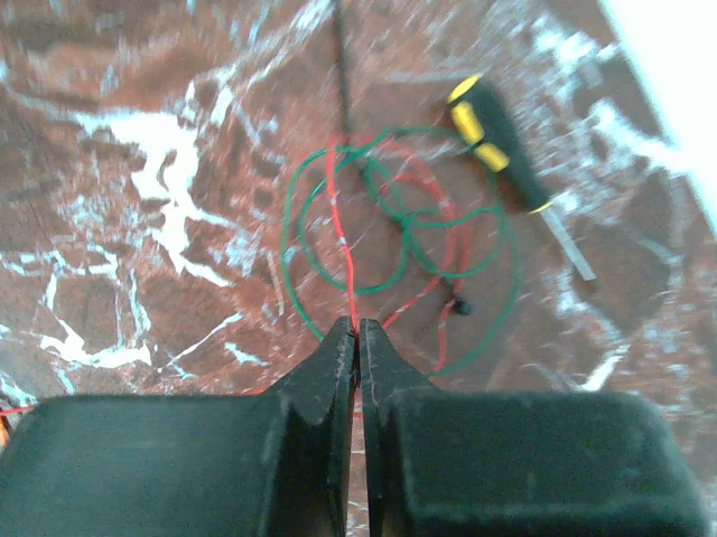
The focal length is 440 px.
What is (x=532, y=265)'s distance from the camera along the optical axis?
10.43 inches

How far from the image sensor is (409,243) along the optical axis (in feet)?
0.78

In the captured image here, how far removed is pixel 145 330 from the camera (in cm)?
19.3

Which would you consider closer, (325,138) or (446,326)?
(325,138)

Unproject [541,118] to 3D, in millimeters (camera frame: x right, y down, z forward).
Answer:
(110, -94, 267)

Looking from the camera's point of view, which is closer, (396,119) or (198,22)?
(198,22)

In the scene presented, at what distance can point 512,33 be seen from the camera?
26.0 cm

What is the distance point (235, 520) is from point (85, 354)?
0.19 metres

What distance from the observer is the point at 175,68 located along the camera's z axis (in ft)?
0.65

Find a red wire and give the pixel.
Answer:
(347, 257)

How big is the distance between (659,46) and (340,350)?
329 mm

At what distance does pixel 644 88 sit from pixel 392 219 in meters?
0.21

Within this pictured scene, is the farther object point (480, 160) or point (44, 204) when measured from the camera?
point (480, 160)

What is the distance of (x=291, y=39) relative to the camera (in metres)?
0.21

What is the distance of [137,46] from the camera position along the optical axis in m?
0.19

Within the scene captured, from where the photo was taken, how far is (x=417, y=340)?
23.9 centimetres

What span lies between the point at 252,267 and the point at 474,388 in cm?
14.1

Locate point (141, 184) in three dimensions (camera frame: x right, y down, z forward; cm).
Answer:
(-9.7, -3.9, 19.3)
